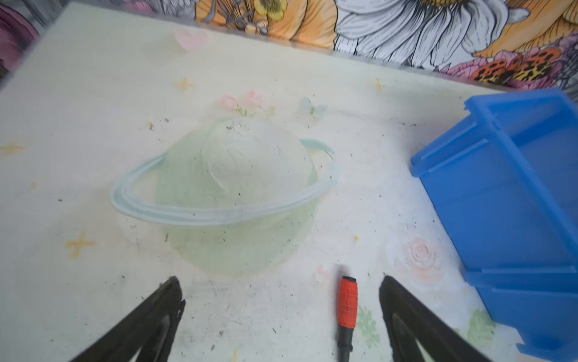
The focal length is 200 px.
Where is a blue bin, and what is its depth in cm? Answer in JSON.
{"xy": [496, 172], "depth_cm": 20.3}
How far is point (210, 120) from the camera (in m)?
0.281
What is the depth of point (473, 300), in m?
0.243
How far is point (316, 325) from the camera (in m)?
0.207
